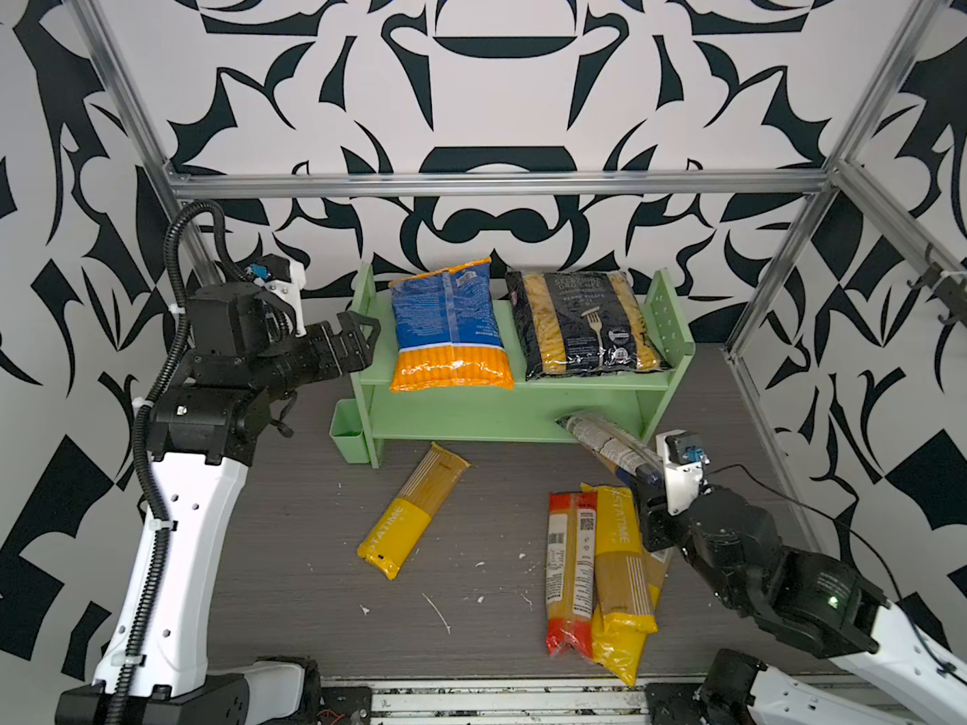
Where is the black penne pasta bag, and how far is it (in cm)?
(572, 322), 80.9 cm
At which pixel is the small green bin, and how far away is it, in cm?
(351, 439), 95.2 cm
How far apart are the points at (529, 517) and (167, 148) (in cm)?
92.4
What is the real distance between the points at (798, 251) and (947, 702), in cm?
86.6
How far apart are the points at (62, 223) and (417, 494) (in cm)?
67.1
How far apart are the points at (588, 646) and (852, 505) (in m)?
0.535
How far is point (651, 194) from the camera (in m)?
0.991
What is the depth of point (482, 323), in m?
0.805
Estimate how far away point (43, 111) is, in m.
0.689
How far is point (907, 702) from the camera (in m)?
0.451
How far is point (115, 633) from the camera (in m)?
0.385
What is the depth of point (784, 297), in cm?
110.7
